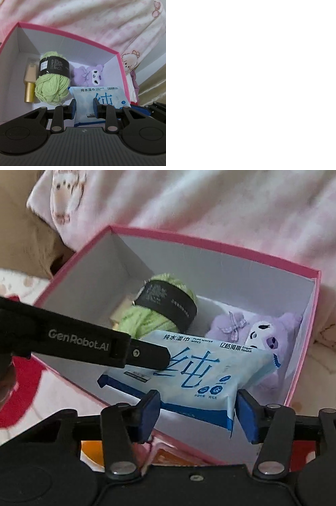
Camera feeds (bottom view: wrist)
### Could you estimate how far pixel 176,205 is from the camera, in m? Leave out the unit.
0.282

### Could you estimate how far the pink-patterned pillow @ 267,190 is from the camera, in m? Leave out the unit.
0.223

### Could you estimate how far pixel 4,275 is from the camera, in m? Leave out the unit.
0.505

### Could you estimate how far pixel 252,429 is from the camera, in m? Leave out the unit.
0.098

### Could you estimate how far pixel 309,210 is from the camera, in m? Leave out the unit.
0.210

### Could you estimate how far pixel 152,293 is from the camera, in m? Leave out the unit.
0.285

